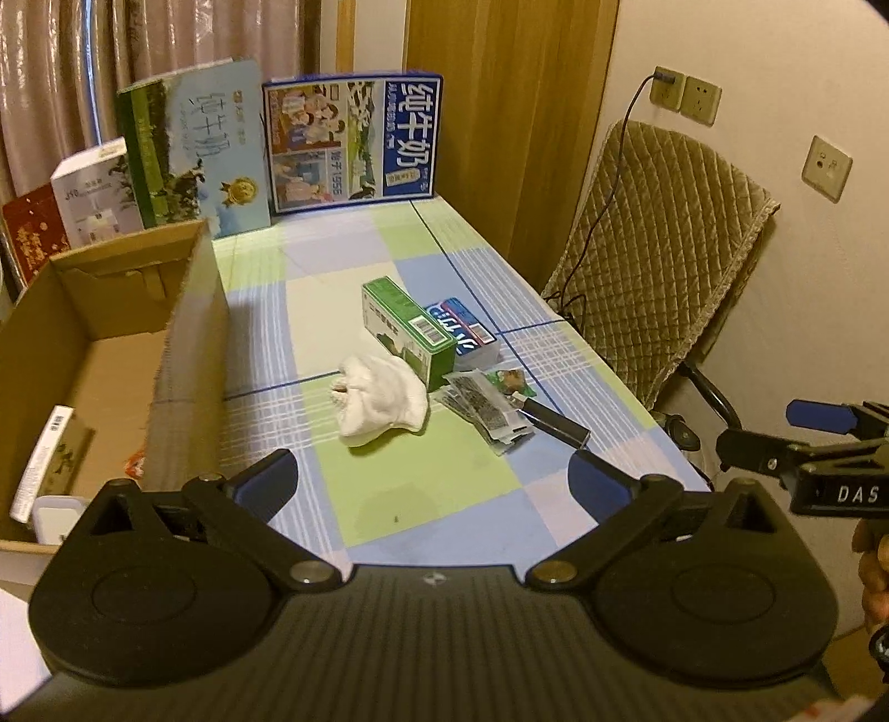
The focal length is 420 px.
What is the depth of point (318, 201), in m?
0.636
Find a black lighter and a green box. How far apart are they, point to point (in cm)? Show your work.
Black lighter: at (556, 425), depth ≈ 35.7 cm
Green box: at (409, 328), depth ≈ 37.0 cm
Offset in the image plane ≈ 15.8 cm
Depth offset = 37.0 - 35.7 = 1.3 cm
Distance = √(offset in the image plane² + depth offset²) = √(15.8² + 1.3²) = 15.9 cm
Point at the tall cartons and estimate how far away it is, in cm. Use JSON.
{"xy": [353, 145], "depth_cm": 59.1}
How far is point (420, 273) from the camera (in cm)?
53.2
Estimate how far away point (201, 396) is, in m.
0.288
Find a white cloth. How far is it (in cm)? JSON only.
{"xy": [384, 400], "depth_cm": 32.8}
